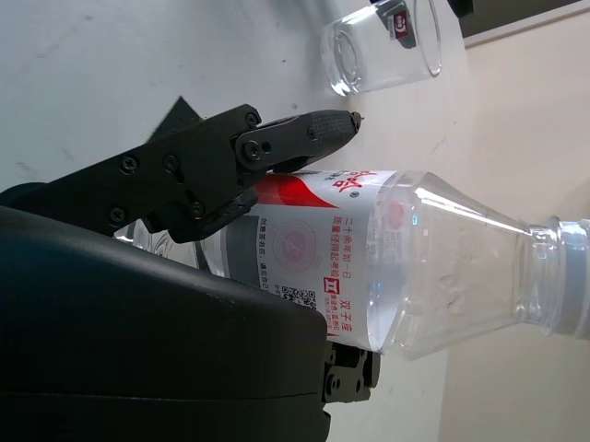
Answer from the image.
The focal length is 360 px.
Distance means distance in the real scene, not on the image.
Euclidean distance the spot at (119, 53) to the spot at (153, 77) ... 1.8cm.
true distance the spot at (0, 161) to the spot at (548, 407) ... 70.3cm.
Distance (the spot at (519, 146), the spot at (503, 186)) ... 8.8cm.
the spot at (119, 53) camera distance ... 15.9cm.
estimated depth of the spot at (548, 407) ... 54.4cm.
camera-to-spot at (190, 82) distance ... 19.0cm.
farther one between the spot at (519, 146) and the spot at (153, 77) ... The spot at (519, 146).
